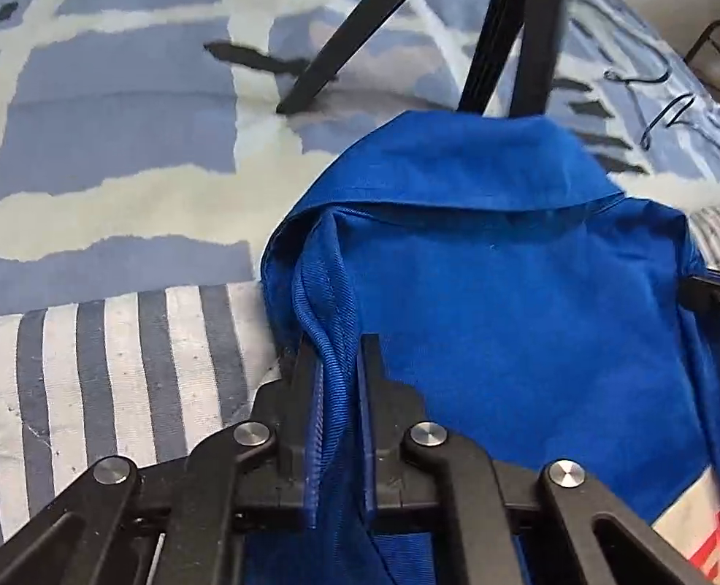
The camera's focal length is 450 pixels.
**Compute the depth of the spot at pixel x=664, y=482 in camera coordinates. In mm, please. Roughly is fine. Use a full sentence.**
From where the picture was taken, the spot at pixel x=664, y=482 is about 147 mm away.

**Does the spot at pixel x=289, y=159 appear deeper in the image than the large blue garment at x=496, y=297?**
Yes

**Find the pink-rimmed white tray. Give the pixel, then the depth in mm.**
I don't see the pink-rimmed white tray anywhere in the frame.

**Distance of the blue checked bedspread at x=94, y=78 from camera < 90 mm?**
No

